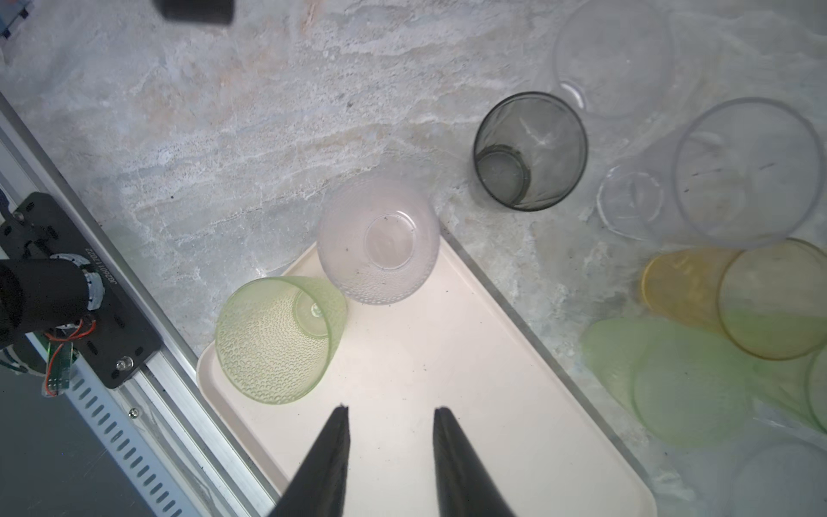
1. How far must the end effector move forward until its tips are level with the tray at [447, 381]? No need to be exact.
It's 13 cm.
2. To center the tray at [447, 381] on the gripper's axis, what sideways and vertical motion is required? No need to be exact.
The gripper should go 5 cm right and 13 cm down.
